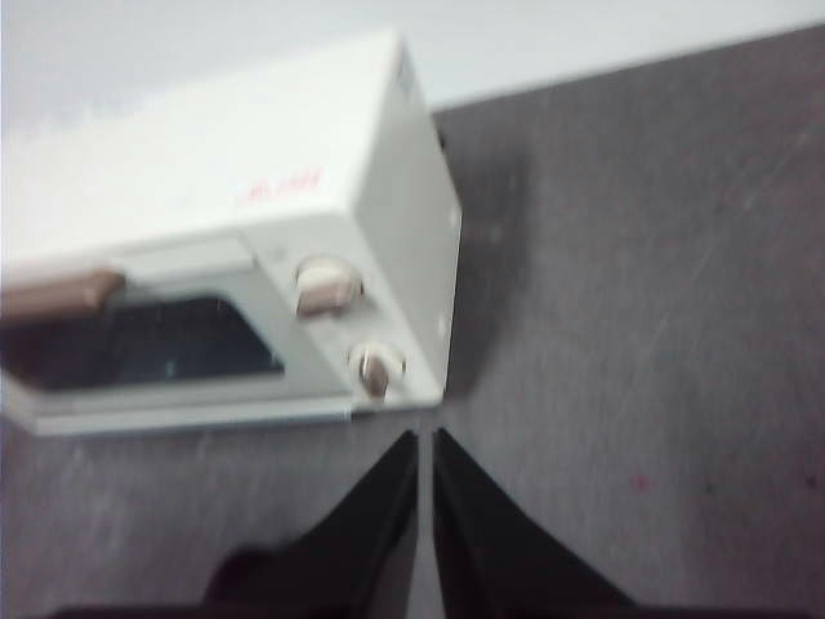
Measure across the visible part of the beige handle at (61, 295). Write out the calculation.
Actual size ≈ 2.1 cm
Edge pixels: (58, 280), (65, 316)
Size in pixels = sqrt((65 - 58)^2 + (316 - 280)^2) = 37 px
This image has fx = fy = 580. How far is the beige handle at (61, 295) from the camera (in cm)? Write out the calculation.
Distance from the camera = focal length * actual size / size in pixels = 580 * 2.1 / 37 = 32.9 cm
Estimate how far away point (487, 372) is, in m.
0.439
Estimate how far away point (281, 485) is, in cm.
42.0
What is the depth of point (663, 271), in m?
0.457
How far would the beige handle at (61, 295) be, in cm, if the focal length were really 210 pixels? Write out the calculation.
Distance from the camera = focal length * actual size / size in pixels = 210 * 2.1 / 37 = 11.9 cm
